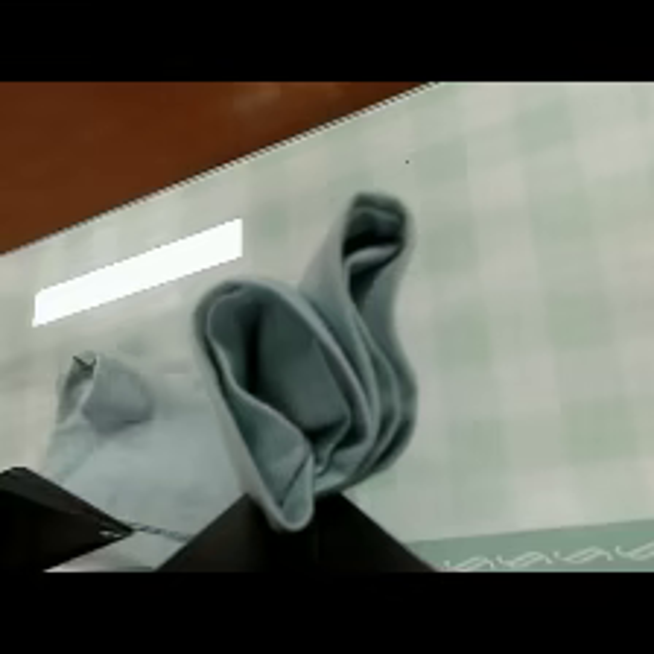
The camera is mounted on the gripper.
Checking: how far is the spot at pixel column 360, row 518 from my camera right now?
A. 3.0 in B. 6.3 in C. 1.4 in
B. 6.3 in

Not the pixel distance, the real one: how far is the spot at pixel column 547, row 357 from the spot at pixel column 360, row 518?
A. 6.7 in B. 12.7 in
B. 12.7 in

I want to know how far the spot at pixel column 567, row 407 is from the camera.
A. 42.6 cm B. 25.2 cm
A. 42.6 cm

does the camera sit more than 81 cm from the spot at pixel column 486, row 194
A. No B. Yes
A. No

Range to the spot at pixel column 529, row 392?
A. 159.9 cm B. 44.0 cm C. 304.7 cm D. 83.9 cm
B. 44.0 cm

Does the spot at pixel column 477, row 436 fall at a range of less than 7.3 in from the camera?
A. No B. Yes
A. No

